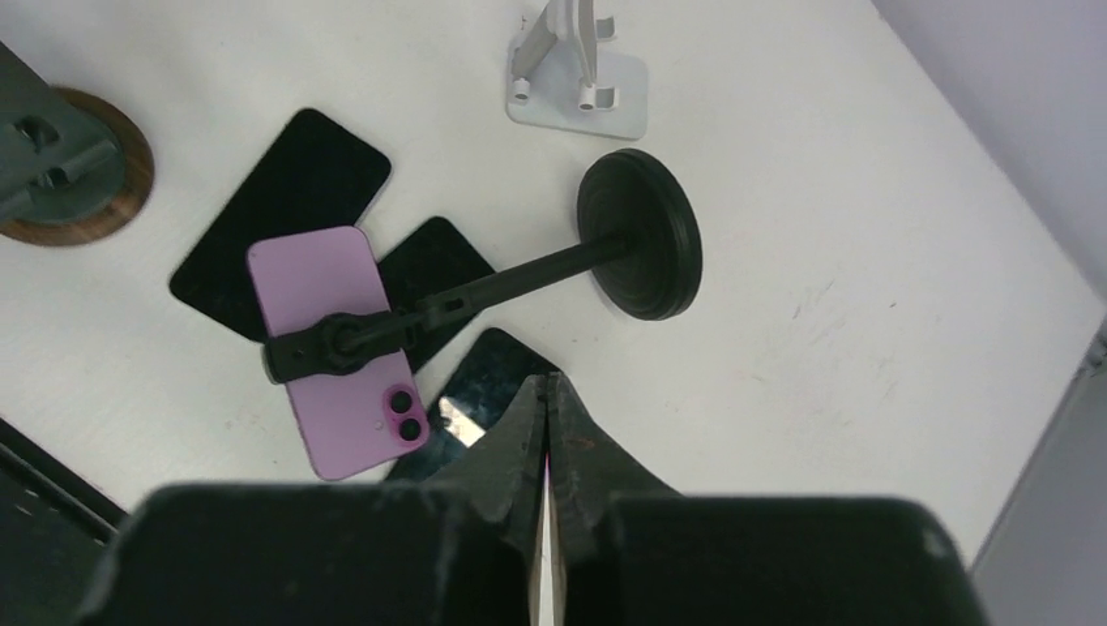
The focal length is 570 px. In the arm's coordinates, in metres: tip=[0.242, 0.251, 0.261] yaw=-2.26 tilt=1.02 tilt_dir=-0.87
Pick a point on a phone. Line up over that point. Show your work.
Phone: pixel (466, 410)
Where the gripper would land: (451, 383)
Offset right in the image ≈ 0.011 m
Offset up in the image ≈ -0.018 m
Image right, in the arm's axes = (cos(yaw), sin(yaw)) = (cos(-2.26), sin(-2.26)) = (-0.636, -0.772)
Image up, in the arm's axes = (-sin(yaw), cos(yaw)) = (0.772, -0.636)
Move = offset right * image right + offset up * image up = 0.011 * (-0.636, -0.772) + (-0.018) * (0.772, -0.636) = (-0.021, 0.003) m
New position = tip + move = (0.242, 0.251) + (-0.021, 0.003) = (0.221, 0.254) m
Distance to move = sqrt((-0.021)^2 + 0.003^2) = 0.021 m
Lined up to begin with (within 0.02 m)? 0.021 >= 0.02, so no
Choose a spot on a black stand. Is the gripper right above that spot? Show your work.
Black stand: pixel (640, 251)
Where the gripper would land: (451, 383)
Offset right in the image ≈ 0.107 m
Offset up in the image ≈ 0.082 m
Image right, in the arm's axes = (cos(yaw), sin(yaw)) = (cos(-2.26), sin(-2.26)) = (-0.636, -0.772)
Image up, in the arm's axes = (-sin(yaw), cos(yaw)) = (0.772, -0.636)
Move = offset right * image right + offset up * image up = 0.107 * (-0.636, -0.772) + 0.082 * (0.772, -0.636) = (-0.005, -0.135) m
New position = tip + move = (0.242, 0.251) + (-0.005, -0.135) = (0.237, 0.116) m
Distance to move = sqrt((-0.005)^2 + (-0.135)^2) = 0.135 m
Lined up (within 0.02 m)? 0.135 >= 0.02, so no
